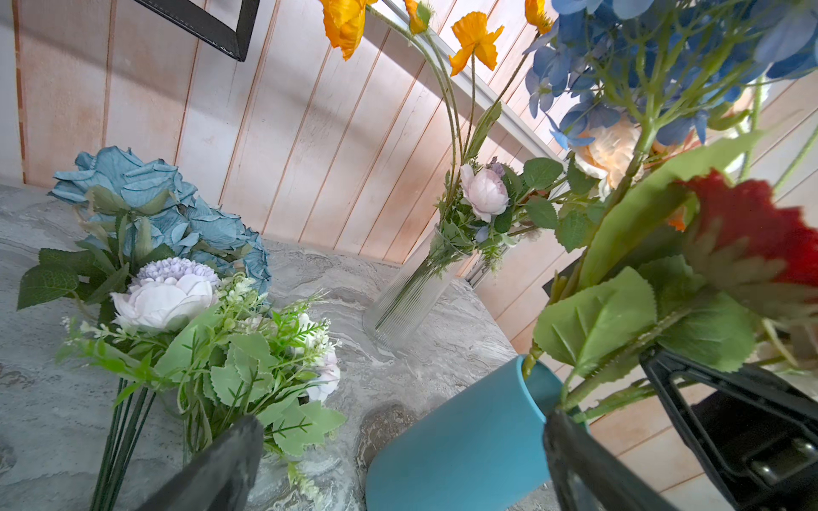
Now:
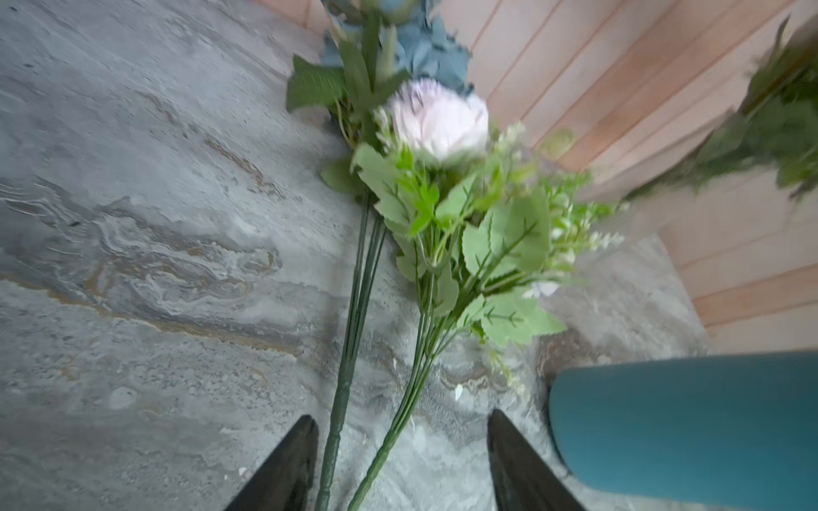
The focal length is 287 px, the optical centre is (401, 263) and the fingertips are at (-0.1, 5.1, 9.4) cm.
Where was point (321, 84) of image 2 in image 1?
[53, 281]
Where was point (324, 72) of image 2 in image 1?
[60, 268]
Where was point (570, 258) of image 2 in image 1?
[321, 363]
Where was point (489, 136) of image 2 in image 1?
[219, 294]
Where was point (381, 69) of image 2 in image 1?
[140, 247]
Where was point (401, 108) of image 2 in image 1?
[117, 296]
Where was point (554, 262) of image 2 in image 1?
[300, 375]
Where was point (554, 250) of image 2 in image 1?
[300, 363]
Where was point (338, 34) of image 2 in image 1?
[91, 226]
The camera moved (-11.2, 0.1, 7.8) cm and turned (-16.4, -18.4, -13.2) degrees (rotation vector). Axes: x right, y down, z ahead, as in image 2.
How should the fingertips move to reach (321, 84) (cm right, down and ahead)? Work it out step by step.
In image 1: (53, 281)
Lens distortion: small
Corrected for the turn = (53, 281) rotated by (16.4, 18.4, 13.2) degrees = (222, 149)
Disparity in x = 222 - 321 = -99 px
Pixels from centre = 222 - 401 = -179 px
Depth = (focal length × move right - pixels from centre × move ahead) / disparity = (287 × (-11.2) - (-179) × 7.8) / (-99) = (-3214.4 - (-1396.2)) / (-99) = -1818.2 / (-99) = 18.4 cm
Right of the camera ≈ -5.0 cm
Down from the camera ≈ -10.8 cm
From the fingertips = (right, down, depth) - fingertips = (-5.0, -10.8, 18.4) - (-0.1, 5.1, 9.4) = (-4.9, -15.9, 9.0) cm
Between the fingers? no
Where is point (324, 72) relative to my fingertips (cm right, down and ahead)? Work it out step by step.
In image 1: (60, 268)
Lens distortion: small
Corrected for the turn = (60, 268) rotated by (16.4, 18.4, 13.2) degrees = (226, 139)
Disparity in x = 226 - 324 = -98 px
Pixels from centre = 226 - 401 = -175 px
Depth = (focal length × move right - pixels from centre × move ahead) / disparity = (287 × (-11.2) - (-175) × 7.8) / (-98) = (-3214.4 - (-1365)) / (-98) = -1849.4 / (-98) = 18.9 cm
Right of the camera ≈ -5.0 cm
Down from the camera ≈ -11.8 cm
From the fingertips = (right, down, depth) - fingertips = (-5.0, -11.8, 18.9) - (-0.1, 5.1, 9.4) = (-4.9, -16.9, 9.5) cm
Between the fingers? no
